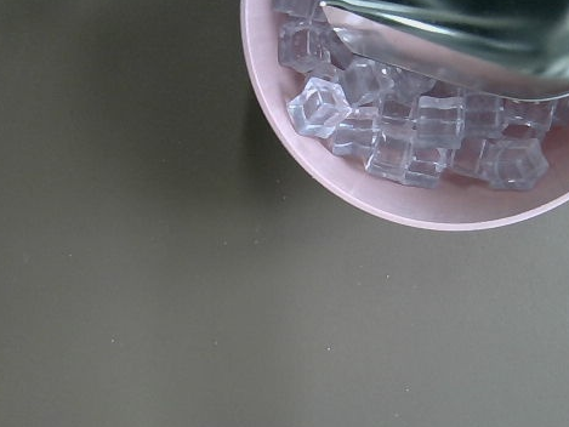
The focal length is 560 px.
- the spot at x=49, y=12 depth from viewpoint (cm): 36.3
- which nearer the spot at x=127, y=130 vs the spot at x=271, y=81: spot at x=271, y=81
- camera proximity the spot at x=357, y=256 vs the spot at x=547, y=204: spot at x=547, y=204
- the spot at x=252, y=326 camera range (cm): 37.8
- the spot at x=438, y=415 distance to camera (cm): 37.4
